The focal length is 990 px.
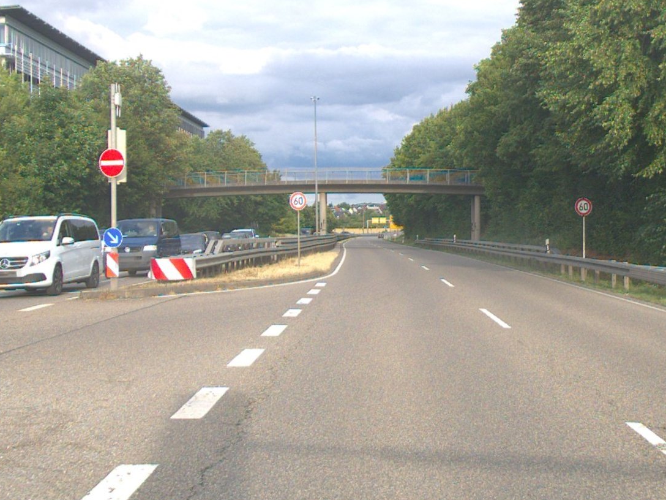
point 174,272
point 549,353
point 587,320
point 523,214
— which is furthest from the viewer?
point 523,214

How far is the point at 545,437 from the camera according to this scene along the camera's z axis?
24.0ft

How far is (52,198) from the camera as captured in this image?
6484 centimetres

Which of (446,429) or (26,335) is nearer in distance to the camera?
(446,429)

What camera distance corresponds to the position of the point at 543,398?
8.94 m

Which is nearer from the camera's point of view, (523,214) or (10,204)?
(10,204)

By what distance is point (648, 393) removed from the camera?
9.21m

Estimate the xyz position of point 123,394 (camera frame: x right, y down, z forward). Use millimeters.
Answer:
(-1925, 1269, 9316)

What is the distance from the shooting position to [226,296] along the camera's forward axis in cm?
2210

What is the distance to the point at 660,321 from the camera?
16553 millimetres

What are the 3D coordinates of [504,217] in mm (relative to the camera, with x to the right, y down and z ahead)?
(13585, -2463, 77424)

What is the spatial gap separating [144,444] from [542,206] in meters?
56.2

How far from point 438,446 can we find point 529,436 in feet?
2.63

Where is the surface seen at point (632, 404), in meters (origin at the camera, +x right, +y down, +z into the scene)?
(2.65, 1.30, 8.63)

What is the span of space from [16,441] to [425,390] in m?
3.71

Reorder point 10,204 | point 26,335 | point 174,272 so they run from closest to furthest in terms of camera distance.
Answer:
point 26,335
point 174,272
point 10,204

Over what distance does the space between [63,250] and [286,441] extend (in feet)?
60.8

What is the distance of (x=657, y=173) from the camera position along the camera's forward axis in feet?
99.1

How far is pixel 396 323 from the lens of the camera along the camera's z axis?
52.6ft

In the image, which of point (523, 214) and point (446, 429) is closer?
point (446, 429)

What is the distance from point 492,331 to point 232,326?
3.98 metres

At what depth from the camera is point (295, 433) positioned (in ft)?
24.5

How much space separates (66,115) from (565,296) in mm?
48977
